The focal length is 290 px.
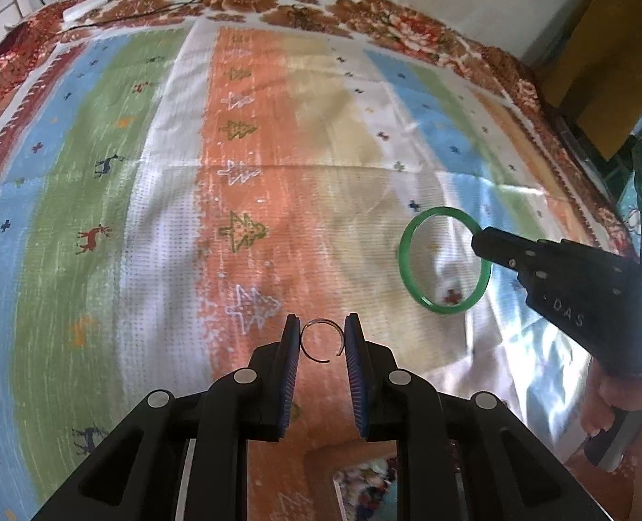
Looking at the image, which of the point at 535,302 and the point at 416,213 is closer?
the point at 535,302

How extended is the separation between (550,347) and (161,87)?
2.122ft

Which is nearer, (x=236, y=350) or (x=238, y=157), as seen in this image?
(x=236, y=350)

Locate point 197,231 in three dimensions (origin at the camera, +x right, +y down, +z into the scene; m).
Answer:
(-0.104, -0.024, 0.225)

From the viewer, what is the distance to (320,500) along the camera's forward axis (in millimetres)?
155

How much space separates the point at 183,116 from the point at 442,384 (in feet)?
1.301

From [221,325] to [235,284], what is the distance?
35 millimetres

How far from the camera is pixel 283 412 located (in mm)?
67

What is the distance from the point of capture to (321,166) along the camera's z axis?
0.979 ft

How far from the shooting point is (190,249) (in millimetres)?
216

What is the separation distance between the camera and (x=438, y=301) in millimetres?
263

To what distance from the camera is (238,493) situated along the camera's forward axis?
0.132ft

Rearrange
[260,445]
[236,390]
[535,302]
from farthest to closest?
[260,445], [535,302], [236,390]

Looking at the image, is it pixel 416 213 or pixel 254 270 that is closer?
pixel 254 270

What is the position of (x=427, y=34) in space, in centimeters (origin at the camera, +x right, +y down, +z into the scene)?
(33.2, -70.5, 63.6)

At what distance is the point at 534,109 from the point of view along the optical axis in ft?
2.439

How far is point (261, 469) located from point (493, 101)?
101.3cm

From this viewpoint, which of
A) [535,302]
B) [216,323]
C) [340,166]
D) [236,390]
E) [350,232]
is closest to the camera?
[236,390]

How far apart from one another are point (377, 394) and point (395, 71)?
627 mm

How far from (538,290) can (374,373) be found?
0.097 m

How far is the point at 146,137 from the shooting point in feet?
0.816

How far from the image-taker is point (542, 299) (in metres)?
0.107

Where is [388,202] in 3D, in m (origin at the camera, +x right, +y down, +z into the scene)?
(0.074, -0.063, 0.302)
